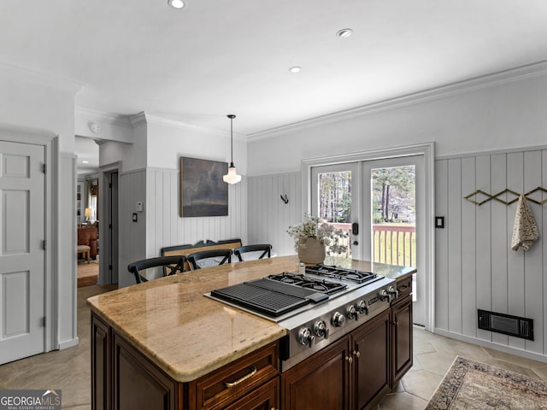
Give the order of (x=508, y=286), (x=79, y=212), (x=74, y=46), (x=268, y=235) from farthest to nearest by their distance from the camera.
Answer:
1. (x=79, y=212)
2. (x=268, y=235)
3. (x=508, y=286)
4. (x=74, y=46)

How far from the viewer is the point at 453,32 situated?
2.18m

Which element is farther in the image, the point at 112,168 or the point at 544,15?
the point at 112,168

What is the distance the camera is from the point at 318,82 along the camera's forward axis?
309cm

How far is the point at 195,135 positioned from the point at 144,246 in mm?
1778

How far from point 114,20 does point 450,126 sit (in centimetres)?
316

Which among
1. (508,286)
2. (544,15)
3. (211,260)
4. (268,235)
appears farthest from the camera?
(268,235)

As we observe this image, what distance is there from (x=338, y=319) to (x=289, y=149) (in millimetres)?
3542

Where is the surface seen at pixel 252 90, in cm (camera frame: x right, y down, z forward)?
(-23, -124, 328)

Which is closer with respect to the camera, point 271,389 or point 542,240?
point 271,389

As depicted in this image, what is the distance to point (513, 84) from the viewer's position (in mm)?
2844

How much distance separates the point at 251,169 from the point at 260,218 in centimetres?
87

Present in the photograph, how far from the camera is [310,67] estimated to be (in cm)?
275

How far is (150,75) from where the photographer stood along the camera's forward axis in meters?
2.90

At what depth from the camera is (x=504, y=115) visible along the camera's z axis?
9.46 ft

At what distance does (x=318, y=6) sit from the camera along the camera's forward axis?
1900 millimetres

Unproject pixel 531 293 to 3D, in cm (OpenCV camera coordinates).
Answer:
(232, 79, 274)

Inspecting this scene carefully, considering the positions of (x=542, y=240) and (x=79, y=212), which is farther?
(x=79, y=212)

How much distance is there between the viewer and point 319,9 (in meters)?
1.93

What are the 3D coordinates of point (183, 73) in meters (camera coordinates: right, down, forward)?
(-0.85, -1.24, 2.88)

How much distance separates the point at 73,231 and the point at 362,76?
3.27m

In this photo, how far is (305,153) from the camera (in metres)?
4.52

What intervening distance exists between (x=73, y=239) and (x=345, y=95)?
327 centimetres
